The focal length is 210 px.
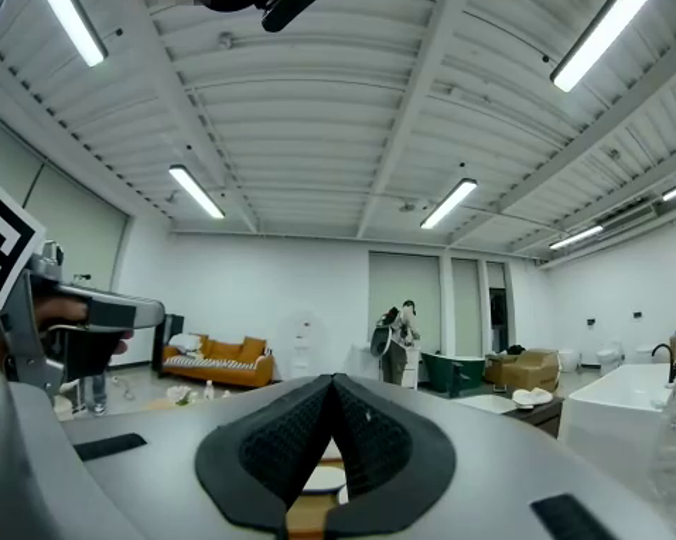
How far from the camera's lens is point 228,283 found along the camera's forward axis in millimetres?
3571

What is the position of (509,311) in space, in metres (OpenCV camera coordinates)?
(3.815, 0.913, 3.978)

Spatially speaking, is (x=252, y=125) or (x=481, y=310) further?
(x=481, y=310)

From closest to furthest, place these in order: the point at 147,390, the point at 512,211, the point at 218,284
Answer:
1. the point at 147,390
2. the point at 512,211
3. the point at 218,284

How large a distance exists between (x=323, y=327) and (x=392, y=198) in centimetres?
229.4

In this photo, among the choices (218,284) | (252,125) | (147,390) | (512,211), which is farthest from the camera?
(218,284)

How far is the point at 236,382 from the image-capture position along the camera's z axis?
264.9cm

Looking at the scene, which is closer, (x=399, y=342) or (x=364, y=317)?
(x=399, y=342)

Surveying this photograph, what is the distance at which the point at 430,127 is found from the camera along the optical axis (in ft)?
5.435

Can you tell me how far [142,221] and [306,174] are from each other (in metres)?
3.006

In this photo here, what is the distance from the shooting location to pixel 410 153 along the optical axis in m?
2.005

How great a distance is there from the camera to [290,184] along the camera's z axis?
2.646 metres

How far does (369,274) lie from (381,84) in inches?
118.65

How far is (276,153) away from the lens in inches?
82.58

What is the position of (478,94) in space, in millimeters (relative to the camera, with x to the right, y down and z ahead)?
(1109, -1390, 1226)

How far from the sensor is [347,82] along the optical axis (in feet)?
4.324

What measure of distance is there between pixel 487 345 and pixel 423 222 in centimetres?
294.7

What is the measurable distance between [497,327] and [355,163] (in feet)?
14.596

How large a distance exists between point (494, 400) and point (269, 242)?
149.62 inches

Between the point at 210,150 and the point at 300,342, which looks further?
the point at 300,342

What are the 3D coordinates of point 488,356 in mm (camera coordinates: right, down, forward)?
(2744, 1573, 3277)

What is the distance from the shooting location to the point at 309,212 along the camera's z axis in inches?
132.87

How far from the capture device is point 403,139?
1.637 m
